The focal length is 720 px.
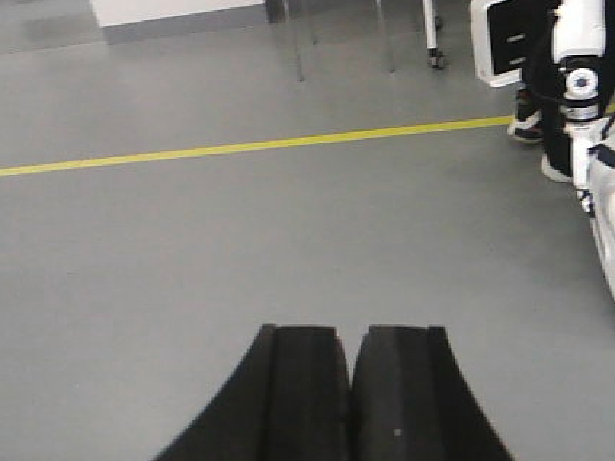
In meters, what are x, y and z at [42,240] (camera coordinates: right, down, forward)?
(-0.837, 0.029, 2.353)

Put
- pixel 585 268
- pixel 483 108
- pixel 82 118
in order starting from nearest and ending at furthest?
pixel 585 268, pixel 483 108, pixel 82 118

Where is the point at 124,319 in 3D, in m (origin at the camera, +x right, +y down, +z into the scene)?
(-0.468, 0.226, 1.898)

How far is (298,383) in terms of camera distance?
0.366 ft

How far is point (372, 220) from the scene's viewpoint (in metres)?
2.040

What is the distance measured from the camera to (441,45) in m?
3.121

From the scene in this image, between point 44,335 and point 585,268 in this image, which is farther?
point 44,335

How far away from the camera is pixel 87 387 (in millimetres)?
1702

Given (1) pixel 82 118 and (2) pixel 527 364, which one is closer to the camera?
(2) pixel 527 364

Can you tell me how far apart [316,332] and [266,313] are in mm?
1663

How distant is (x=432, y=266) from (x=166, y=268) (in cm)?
75.7

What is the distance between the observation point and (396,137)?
244.8 cm

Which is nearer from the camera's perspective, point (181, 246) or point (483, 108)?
point (181, 246)

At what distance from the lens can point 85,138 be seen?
3.033 m

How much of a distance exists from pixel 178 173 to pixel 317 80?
2.714 feet

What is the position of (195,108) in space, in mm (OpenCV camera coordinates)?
(-477, -524, 3074)

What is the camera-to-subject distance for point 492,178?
2.099m

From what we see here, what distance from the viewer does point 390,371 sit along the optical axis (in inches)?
4.39

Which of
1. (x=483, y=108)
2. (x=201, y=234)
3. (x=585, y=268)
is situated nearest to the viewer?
(x=585, y=268)

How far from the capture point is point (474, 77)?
2.752m

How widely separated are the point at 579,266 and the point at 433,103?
109.6cm

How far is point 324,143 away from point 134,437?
4.246 feet

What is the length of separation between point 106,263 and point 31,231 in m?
0.423
